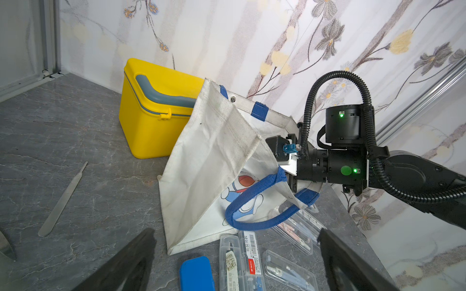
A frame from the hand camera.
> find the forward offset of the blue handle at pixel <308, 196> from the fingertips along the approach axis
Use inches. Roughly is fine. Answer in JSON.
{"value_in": 7}
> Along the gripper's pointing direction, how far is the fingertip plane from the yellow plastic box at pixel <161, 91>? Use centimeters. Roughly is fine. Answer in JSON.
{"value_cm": 25}
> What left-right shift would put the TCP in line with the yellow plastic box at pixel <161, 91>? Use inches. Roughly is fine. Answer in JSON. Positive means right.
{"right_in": -6}
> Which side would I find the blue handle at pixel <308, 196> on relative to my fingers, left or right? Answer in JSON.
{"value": "right"}
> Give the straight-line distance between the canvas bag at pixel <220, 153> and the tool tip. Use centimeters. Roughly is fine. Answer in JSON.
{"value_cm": 12}
